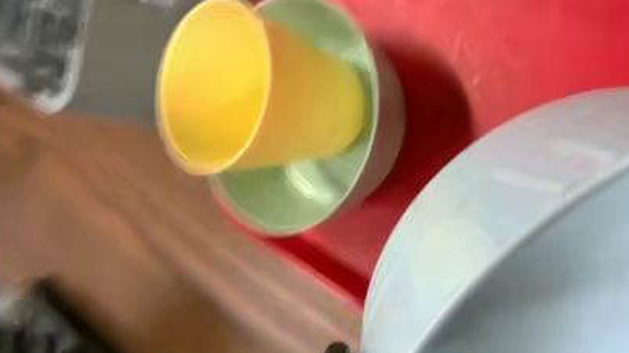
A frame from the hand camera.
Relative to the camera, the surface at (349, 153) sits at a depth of 11.1 inches.
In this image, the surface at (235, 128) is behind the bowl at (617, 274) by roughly 5.9 inches.
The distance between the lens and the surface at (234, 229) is 13.8 inches.
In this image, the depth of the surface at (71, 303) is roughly 19.8 inches.
